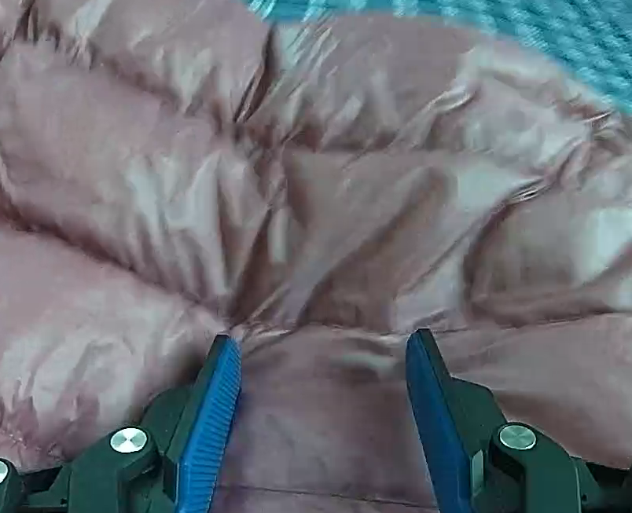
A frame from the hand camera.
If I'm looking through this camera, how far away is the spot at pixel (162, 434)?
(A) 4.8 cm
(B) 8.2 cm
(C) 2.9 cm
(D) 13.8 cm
B

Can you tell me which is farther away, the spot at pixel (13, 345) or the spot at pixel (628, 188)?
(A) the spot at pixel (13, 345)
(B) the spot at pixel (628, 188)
B

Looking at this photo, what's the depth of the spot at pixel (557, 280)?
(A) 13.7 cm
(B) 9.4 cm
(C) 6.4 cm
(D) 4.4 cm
A

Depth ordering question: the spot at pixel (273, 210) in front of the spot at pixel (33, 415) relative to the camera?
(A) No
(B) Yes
A

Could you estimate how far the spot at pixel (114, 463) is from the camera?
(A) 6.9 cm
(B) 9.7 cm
A

